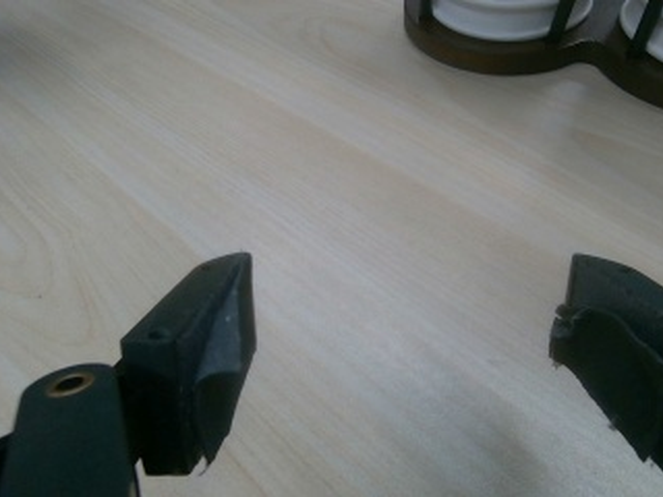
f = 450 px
1. Of the two, the surface at (x=255, y=456) and the holder at (x=599, y=56), which one is farther back? Reply in plain English.
The holder at (x=599, y=56) lies farther out.
2. Of the two, the surface at (x=483, y=166) and the surface at (x=463, y=259), which one is farther back? Reply in plain English.
The surface at (x=483, y=166) lies farther out.
3. Of the two, the surface at (x=224, y=359) and the surface at (x=483, y=30), which one is farther back? Reply in plain English.
The surface at (x=483, y=30) lies farther out.
4. Of the two, the surface at (x=593, y=235) and the surface at (x=608, y=40), which one is farther back? Reply in plain English.
The surface at (x=608, y=40) lies farther out.
